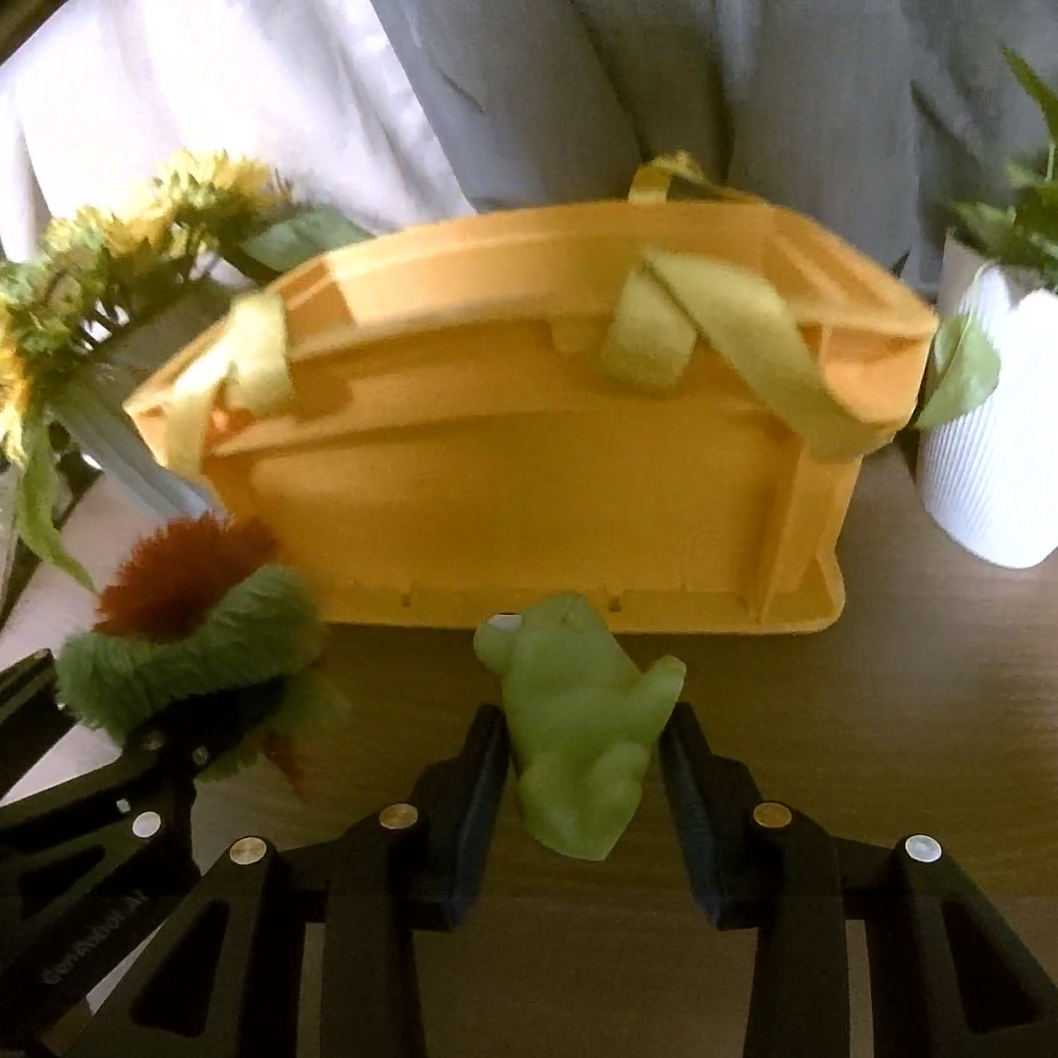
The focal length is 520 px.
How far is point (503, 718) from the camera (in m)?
0.109
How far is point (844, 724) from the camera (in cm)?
18.2
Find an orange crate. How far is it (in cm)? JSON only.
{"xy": [459, 465], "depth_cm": 16.7}
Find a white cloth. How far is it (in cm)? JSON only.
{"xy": [385, 173], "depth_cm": 25.4}
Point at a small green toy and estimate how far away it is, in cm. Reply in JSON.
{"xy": [585, 716], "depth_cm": 10.2}
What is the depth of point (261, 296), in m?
0.119
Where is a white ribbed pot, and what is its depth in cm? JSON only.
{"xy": [1021, 469], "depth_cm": 17.5}
